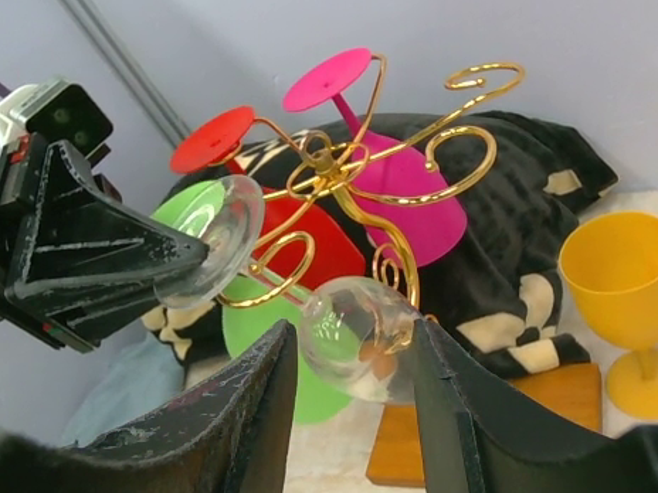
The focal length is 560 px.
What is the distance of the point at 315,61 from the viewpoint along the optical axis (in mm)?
777

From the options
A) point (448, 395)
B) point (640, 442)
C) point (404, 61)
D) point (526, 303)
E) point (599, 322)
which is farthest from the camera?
point (404, 61)

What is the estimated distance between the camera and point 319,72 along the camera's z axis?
0.427m

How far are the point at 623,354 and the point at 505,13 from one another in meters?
0.382

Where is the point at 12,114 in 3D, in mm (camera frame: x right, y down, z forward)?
(-178, -75, 326)

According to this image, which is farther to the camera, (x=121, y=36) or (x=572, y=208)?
(x=121, y=36)

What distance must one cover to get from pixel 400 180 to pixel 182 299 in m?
0.225

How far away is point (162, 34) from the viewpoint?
0.879m

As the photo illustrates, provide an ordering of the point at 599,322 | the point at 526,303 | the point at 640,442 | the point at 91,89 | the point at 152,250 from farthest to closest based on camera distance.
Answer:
1. the point at 91,89
2. the point at 526,303
3. the point at 599,322
4. the point at 152,250
5. the point at 640,442

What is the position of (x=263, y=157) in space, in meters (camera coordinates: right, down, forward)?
(-0.084, -0.114, 0.726)

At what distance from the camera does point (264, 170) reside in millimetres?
698

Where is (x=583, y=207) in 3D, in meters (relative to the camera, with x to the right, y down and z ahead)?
(0.307, -0.047, 0.649)

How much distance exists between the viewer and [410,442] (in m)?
0.530

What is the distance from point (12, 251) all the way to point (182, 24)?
66.0 cm

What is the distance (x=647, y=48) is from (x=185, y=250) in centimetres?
53.3

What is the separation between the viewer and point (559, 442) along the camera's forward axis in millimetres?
66

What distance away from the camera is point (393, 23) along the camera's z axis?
676 mm

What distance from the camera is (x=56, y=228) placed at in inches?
11.10

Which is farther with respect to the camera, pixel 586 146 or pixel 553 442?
pixel 586 146

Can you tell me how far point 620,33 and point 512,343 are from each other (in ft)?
1.116

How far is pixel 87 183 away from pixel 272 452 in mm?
228

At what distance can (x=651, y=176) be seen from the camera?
0.637 meters

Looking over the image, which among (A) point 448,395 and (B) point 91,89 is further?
(B) point 91,89
